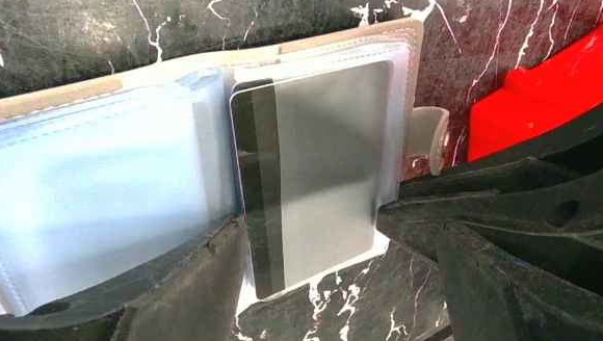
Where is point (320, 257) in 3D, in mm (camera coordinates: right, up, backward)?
(8, -34, -176)

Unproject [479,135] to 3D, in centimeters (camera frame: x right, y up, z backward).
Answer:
(8.9, 1.7, -21.7)

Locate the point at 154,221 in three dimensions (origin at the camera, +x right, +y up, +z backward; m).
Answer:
(-0.041, -0.015, -0.132)

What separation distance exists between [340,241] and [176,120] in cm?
8.4

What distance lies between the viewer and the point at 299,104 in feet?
0.448

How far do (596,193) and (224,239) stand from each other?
97mm

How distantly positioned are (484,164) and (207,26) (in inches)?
3.96

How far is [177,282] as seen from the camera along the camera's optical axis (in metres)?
0.094

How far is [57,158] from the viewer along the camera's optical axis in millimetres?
111

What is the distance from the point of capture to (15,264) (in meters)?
0.115

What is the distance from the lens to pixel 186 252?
0.367 feet

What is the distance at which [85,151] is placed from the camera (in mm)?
114

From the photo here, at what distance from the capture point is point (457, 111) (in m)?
0.208

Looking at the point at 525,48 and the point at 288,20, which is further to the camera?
the point at 525,48

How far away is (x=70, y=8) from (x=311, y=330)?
0.578ft

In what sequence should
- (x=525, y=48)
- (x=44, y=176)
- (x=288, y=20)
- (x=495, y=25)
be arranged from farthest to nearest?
(x=525, y=48), (x=495, y=25), (x=288, y=20), (x=44, y=176)

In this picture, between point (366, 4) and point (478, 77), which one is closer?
point (366, 4)

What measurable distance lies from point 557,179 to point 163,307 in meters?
0.116

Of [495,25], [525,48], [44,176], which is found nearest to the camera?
[44,176]

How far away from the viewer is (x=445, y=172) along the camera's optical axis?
0.166 m

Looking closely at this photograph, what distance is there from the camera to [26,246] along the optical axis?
11.5 centimetres

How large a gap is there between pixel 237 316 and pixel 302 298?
1.30 inches

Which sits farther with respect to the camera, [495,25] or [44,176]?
[495,25]
